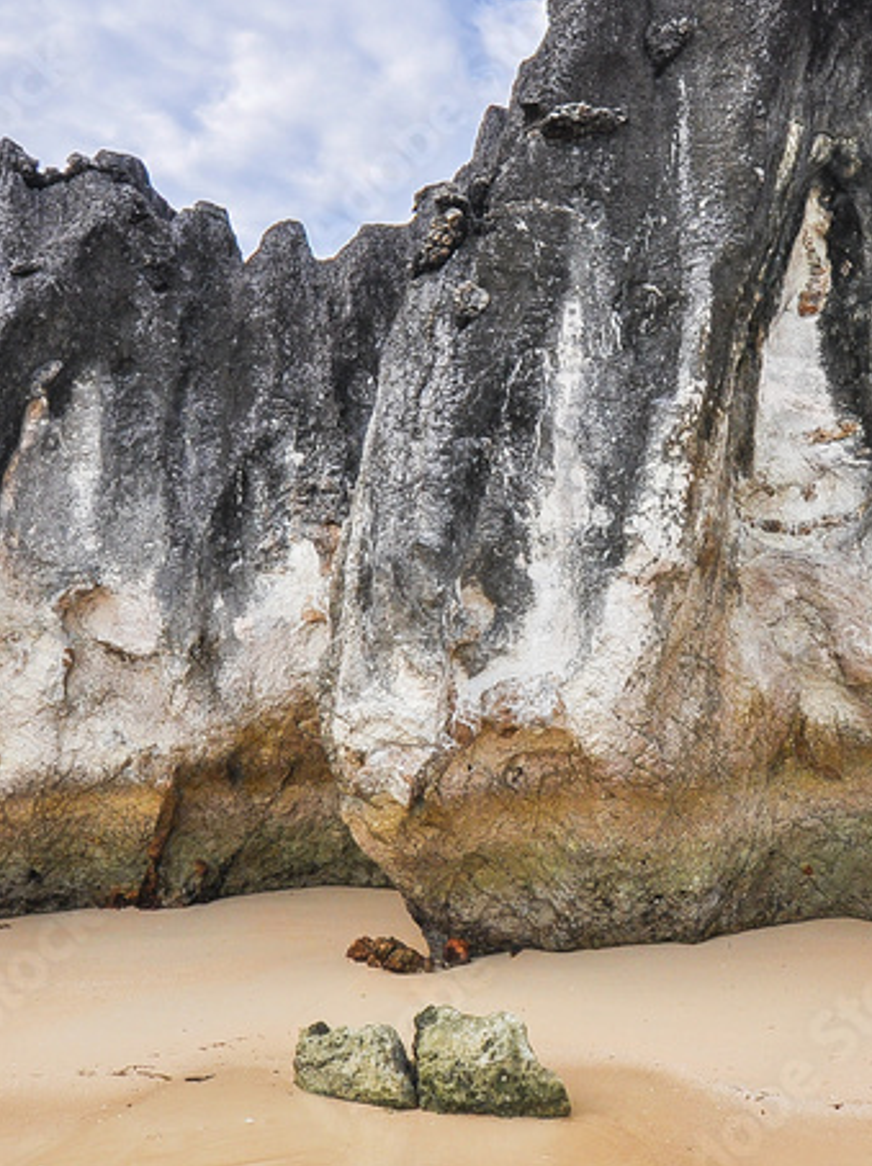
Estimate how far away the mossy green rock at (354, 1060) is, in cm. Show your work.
Endpoints: (292, 1065), (412, 1065)
Real span ≈ 35.5 cm
Apparent span = 412 - 292 = 120 px
Focal length ≈ 1300 px
Distance = focal length × real span / apparent span = 1300 × 35.5 / 120 = 384.6 cm
